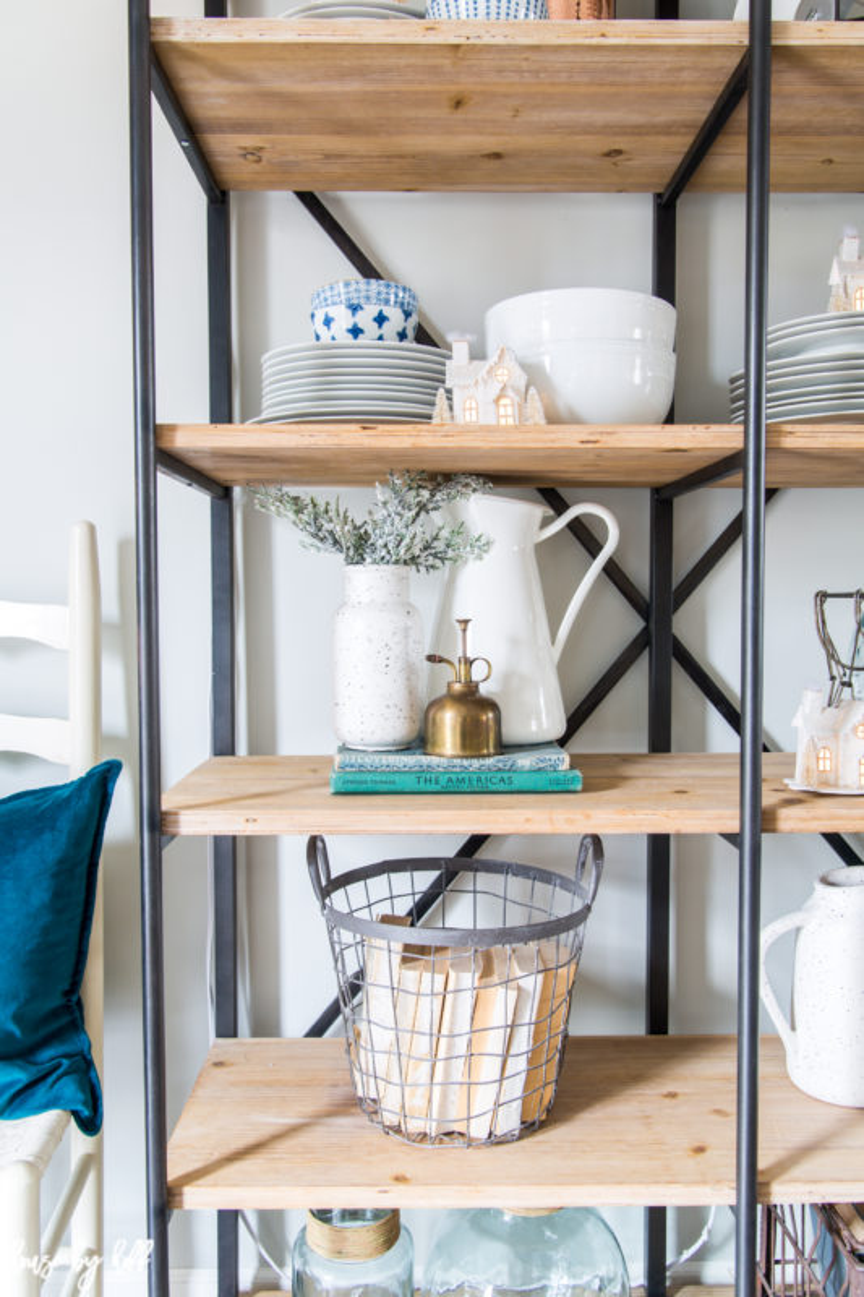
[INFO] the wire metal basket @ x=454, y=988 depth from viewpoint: 142 centimeters
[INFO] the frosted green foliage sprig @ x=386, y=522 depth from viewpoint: 150 centimeters
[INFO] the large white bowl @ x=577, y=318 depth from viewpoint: 144 centimeters
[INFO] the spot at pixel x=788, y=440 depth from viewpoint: 138 centimeters
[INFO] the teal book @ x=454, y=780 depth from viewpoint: 144 centimeters
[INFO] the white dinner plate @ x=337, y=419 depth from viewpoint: 145 centimeters
